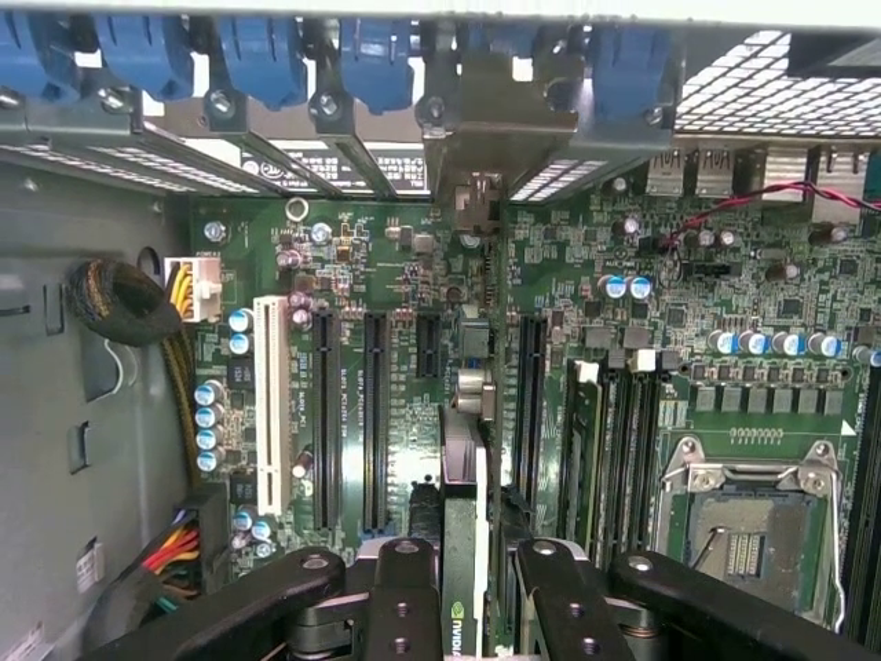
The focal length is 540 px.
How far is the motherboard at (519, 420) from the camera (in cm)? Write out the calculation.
Physical size ≈ 27.0 cm
Edges: (201, 426), (864, 415)
Size in pixels = sqrt((864 - 201)^2 + (426 - 415)^2) = 663 px
Distance from the camera = focal length * physical size / size in pixels = 540 * 27.0 / 663 = 22.0 cm
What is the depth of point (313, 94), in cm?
10.0
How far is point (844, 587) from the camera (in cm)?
23.0
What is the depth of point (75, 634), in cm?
16.2
